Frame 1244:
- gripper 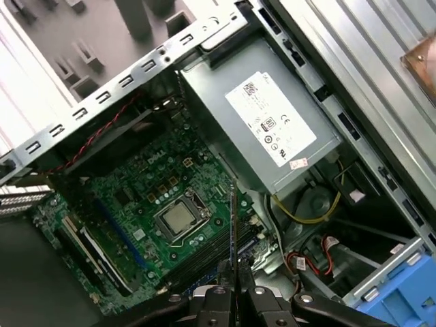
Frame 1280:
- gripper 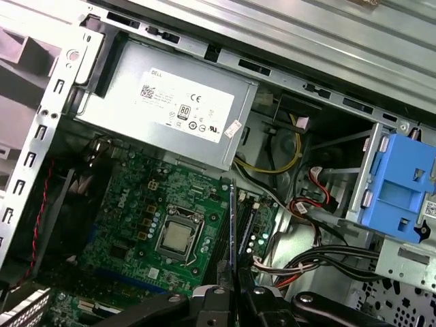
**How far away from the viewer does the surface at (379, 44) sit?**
0.402 m

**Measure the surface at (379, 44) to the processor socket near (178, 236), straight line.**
0.407 m

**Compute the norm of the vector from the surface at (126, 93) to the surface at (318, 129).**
0.238 m

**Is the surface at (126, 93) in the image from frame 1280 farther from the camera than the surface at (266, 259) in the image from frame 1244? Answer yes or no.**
No

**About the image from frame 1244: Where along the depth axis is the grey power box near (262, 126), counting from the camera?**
0.232 m

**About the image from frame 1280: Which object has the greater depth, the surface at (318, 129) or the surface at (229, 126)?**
The surface at (318, 129)

